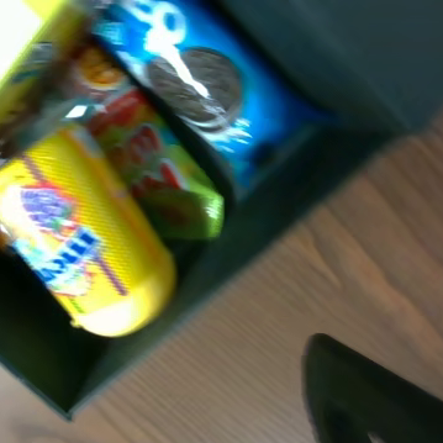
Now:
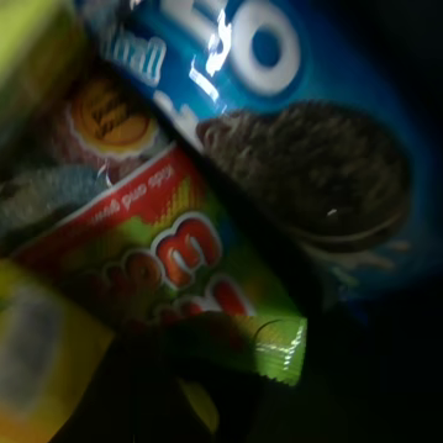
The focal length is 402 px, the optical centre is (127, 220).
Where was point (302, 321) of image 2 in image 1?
[221, 198]
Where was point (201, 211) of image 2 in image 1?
[150, 122]
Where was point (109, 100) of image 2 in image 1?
[96, 59]
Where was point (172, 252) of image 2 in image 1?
[135, 145]
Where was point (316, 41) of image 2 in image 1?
[193, 18]
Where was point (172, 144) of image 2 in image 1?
[133, 85]
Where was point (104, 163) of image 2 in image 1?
[95, 93]
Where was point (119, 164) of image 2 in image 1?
[103, 94]
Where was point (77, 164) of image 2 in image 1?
[79, 95]
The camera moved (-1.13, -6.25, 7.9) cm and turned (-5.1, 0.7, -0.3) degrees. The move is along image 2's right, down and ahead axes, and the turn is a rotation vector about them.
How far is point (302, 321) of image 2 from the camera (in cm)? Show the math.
Same point in image 1: (221, 198)
Lens distortion: small
With the camera's turn undone = (221, 198) rotated by (5.1, -0.7, 0.3) degrees = (217, 162)
Parallax in y = 162 - 321 = -159 px
Pixels from centre = 162 - 220 = -58 px
Depth = (focal length * move down - pixels from centre * move ahead) / parallax = (402 * (-6.25) - (-58) * 7.9) / (-159) = (-2512.5 - (-458.2)) / (-159) = -2054.3 / (-159) = 12.9 cm
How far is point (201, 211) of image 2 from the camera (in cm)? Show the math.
Same point in image 1: (150, 122)
Lens distortion: small
With the camera's turn undone = (150, 122) rotated by (5.1, -0.7, 0.3) degrees = (146, 83)
Parallax in y = 83 - 211 = -128 px
Pixels from centre = 83 - 220 = -137 px
Depth = (focal length * move down - pixels from centre * move ahead) / parallax = (402 * (-6.25) - (-137) * 7.9) / (-128) = (-2512.5 - (-1082.3)) / (-128) = -1430.2 / (-128) = 11.2 cm
